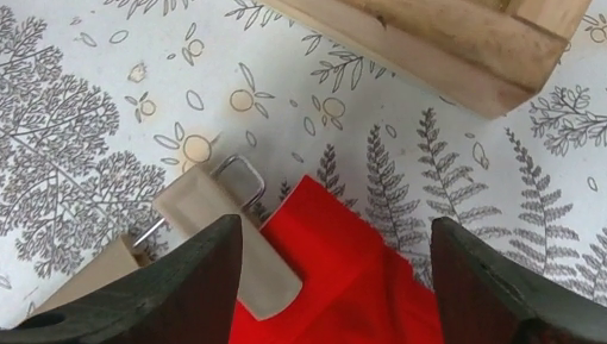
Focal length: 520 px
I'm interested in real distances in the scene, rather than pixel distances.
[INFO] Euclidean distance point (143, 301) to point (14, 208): 14.3 cm
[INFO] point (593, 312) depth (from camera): 7.7 cm
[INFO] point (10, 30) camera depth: 20.5 cm
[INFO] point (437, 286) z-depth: 13.5 cm
